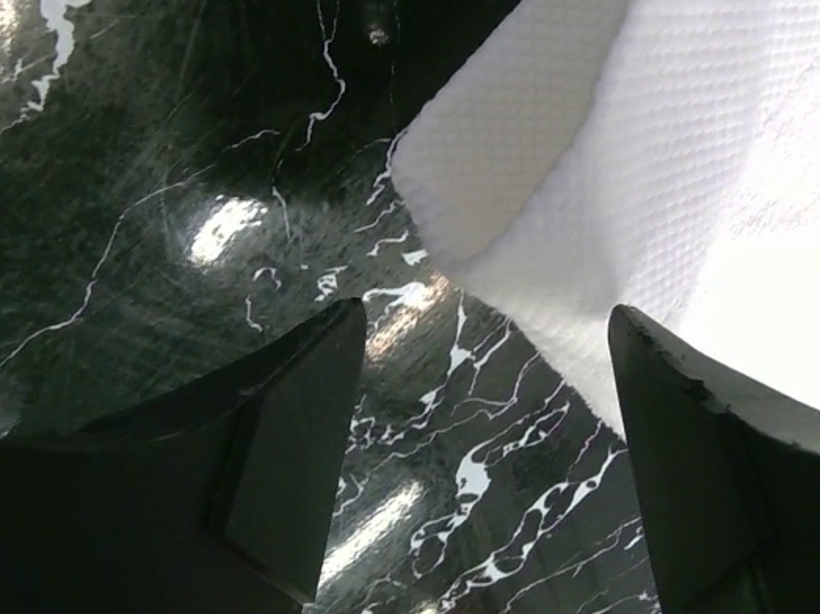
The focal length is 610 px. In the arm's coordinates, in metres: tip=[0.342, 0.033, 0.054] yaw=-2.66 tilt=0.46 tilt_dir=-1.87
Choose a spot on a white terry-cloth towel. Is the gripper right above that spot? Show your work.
White terry-cloth towel: pixel (723, 129)
Going straight down, the gripper lands at: (440, 235)
Offset right in the picture ~ 0.076 m
Offset up in the picture ~ 0.034 m
Picture right, in the arm's axes = (cos(yaw), sin(yaw)) = (cos(-2.66), sin(-2.66)) = (-0.886, -0.463)
Picture up, in the arm's axes = (-sin(yaw), cos(yaw)) = (0.463, -0.886)
Move = offset right * picture right + offset up * picture up = 0.076 * (-0.886, -0.463) + 0.034 * (0.463, -0.886) = (-0.052, -0.065) m
Goal = tip + move = (0.342, 0.033) + (-0.052, -0.065) = (0.290, -0.032) m
Distance to move = sqrt((-0.052)**2 + (-0.065)**2) = 0.083 m
Lined up (within 0.02 m)? 0.083 >= 0.02, so no
